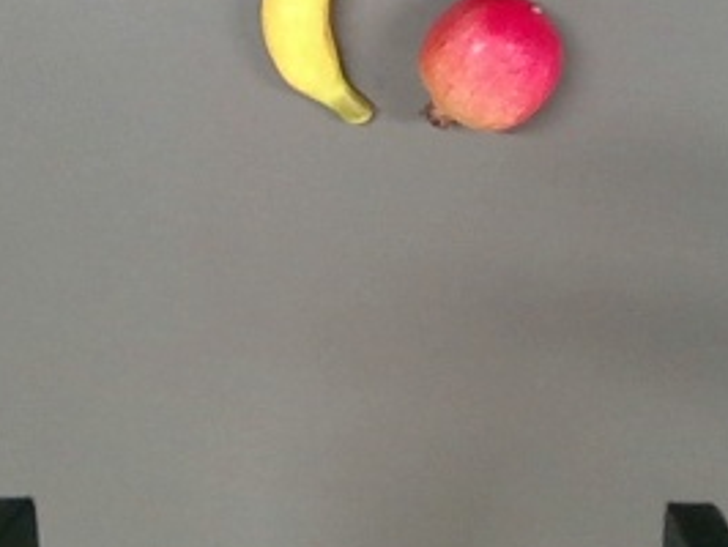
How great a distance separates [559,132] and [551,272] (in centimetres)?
8.8

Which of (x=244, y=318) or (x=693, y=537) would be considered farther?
(x=244, y=318)

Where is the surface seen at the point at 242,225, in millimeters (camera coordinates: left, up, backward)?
(75, 31, -662)

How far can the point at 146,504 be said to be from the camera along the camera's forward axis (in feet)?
2.36

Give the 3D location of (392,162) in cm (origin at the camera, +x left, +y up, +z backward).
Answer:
(-1.8, 6.8, -64.5)

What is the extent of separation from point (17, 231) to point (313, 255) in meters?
0.18

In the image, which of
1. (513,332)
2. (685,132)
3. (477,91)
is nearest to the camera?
(477,91)

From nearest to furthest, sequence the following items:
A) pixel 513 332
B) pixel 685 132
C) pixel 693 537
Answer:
pixel 693 537 → pixel 685 132 → pixel 513 332

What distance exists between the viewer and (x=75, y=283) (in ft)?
2.23

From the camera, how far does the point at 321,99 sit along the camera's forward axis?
61.9 cm

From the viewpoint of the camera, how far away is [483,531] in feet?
2.33

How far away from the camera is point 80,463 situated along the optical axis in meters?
0.71

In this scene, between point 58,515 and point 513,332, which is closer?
point 513,332

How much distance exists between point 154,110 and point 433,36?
18.2cm

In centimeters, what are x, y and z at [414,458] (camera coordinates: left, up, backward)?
(-3.3, -11.7, -69.9)

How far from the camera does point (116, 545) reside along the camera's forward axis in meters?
0.73

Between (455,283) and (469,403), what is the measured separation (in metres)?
0.08

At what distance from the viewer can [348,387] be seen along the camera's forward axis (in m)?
0.69

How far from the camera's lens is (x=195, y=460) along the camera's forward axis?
2.327 feet

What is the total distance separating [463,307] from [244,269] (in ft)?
0.46

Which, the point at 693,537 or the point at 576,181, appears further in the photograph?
the point at 576,181

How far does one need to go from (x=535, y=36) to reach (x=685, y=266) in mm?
186

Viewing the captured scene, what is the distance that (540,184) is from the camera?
2.107 ft
